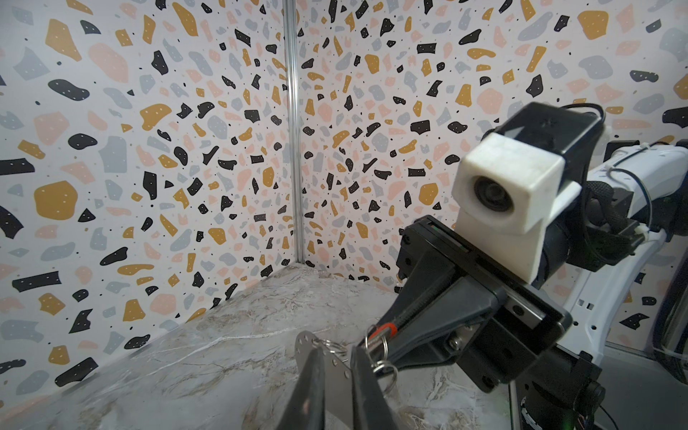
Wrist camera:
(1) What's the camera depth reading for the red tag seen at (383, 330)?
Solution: ~13.1 cm.
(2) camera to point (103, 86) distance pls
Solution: ~46.8 cm.
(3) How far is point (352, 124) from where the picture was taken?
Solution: ~81.7 cm.
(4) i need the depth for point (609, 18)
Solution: ~49.6 cm.
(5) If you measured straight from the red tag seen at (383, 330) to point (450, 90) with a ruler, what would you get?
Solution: ~72.7 cm.
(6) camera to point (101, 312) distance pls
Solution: ~50.8 cm.
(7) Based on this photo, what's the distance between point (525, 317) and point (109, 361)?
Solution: ~76.5 cm.
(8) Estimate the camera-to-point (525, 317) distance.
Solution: ~13.4 cm.
